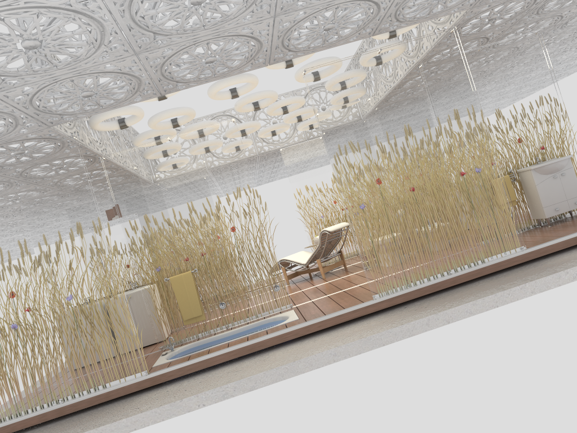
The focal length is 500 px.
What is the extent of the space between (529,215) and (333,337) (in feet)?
11.8

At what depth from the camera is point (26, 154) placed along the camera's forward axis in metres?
5.15

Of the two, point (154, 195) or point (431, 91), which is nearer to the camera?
point (431, 91)

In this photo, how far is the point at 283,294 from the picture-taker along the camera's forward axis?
258 inches

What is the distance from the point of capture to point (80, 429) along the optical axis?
4571mm

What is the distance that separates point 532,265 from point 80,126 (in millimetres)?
5735

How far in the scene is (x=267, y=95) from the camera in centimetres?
759

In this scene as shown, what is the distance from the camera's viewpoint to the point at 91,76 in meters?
4.34

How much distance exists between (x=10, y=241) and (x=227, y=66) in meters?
2.85

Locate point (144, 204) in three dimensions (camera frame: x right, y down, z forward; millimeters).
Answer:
(-1857, -149, 6447)

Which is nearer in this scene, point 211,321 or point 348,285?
point 211,321

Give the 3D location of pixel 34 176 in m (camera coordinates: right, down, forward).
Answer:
(-2.62, -0.41, 5.14)

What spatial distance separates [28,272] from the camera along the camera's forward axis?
5.10 metres

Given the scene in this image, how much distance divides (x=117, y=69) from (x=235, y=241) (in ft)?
9.15

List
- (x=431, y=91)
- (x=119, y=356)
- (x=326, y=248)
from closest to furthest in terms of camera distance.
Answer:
(x=119, y=356), (x=431, y=91), (x=326, y=248)

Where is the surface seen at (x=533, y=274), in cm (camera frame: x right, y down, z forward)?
(249, 59, 506)

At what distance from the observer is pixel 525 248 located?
5.52 meters

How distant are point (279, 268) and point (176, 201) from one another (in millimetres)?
1600

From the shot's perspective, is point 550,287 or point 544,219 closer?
point 550,287

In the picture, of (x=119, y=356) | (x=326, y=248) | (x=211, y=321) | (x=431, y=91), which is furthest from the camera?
(x=326, y=248)

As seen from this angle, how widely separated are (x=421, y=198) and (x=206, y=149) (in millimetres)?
2833

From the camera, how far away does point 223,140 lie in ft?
21.5

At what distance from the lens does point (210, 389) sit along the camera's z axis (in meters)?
4.55
